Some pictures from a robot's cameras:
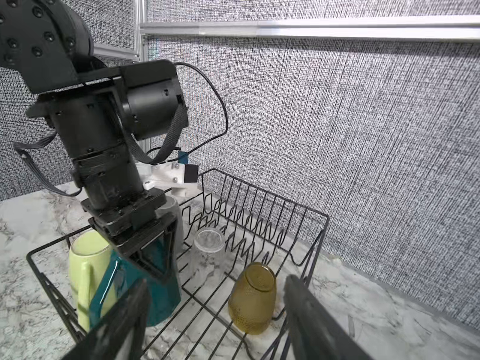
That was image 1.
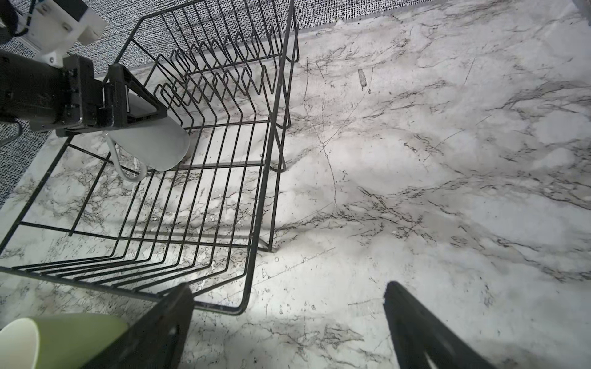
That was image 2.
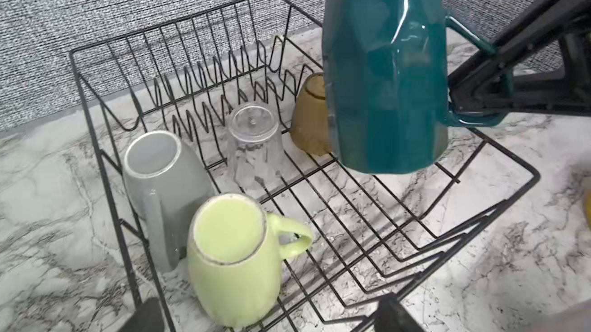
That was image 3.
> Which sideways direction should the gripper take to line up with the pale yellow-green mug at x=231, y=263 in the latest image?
left
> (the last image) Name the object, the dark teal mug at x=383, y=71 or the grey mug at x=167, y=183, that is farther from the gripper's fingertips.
grey mug
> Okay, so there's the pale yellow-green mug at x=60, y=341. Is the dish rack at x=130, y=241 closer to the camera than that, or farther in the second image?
farther
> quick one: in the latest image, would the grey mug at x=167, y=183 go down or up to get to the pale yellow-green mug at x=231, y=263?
down
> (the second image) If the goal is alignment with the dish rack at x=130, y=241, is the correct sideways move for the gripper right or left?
left
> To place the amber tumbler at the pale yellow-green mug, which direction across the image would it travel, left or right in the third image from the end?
left
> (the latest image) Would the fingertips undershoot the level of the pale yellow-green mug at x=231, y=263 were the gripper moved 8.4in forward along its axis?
Nope
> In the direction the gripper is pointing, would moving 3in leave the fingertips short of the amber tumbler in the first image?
Yep
